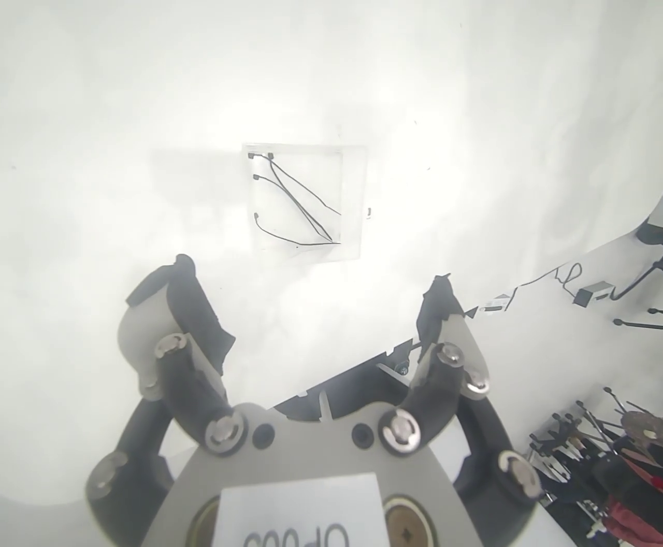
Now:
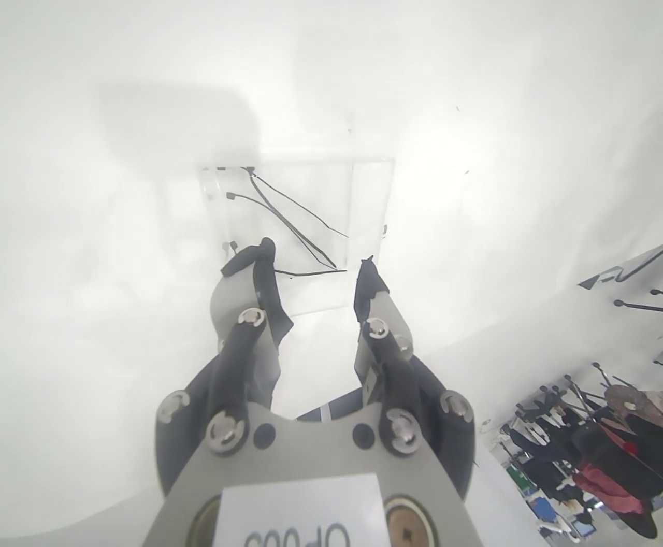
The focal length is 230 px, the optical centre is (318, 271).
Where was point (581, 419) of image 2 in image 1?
[600, 451]
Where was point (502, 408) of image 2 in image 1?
[515, 439]
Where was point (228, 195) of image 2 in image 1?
[254, 176]
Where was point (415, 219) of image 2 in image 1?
[392, 203]
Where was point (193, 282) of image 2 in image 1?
[223, 244]
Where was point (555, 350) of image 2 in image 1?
[562, 373]
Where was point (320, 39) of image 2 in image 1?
[318, 75]
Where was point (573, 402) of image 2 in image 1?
[589, 432]
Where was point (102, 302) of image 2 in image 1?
[155, 256]
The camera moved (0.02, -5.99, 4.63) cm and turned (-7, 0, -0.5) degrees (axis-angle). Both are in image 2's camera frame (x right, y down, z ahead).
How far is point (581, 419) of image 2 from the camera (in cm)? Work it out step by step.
In image 1: (600, 451)
Lens distortion: small
Corrected for the turn = (600, 451) rotated by (7, 0, 0.5) degrees = (576, 412)
Parallax in y = 412 − 419 = -7 px, too small to triangulate
Depth by eye ≈ 261.2 cm
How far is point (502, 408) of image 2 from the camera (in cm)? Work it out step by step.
In image 1: (515, 439)
Lens distortion: small
Corrected for the turn = (515, 439) rotated by (7, 0, 0.5) degrees = (499, 401)
Parallax in y = 401 − 408 = -7 px, too small to triangulate
Depth by eye ≈ 297.0 cm
